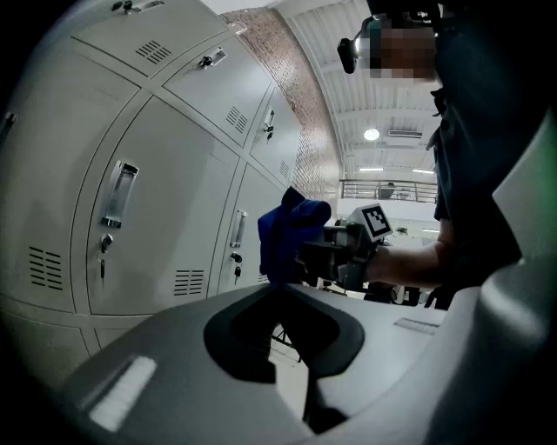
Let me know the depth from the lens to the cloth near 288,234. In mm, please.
185 mm.
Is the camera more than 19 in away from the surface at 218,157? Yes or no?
No.
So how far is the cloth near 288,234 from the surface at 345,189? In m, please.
5.308 m.
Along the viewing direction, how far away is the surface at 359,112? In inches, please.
118.3 in.
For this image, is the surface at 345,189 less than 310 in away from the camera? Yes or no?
Yes.
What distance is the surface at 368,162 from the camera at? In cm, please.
421.2 cm.
